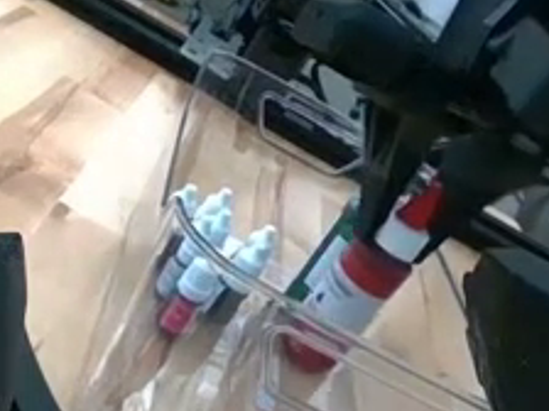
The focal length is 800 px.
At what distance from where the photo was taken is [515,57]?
0.350 m

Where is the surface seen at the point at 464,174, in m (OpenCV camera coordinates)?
(0.087, -0.015, 0.381)

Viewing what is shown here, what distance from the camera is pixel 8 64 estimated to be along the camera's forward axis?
0.516 m

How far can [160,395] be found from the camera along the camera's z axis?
1.025ft

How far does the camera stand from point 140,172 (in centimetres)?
50.0

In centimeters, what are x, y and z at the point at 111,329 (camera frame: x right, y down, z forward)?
(-7.4, 5.5, 35.4)

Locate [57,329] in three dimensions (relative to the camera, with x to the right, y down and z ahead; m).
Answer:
(-0.095, 0.054, 0.344)

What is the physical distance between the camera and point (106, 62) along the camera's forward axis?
61.0 cm

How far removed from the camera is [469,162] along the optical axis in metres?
0.381

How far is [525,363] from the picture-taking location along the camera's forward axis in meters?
0.099

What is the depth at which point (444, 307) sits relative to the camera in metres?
0.565

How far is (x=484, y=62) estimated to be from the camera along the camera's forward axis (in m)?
0.368
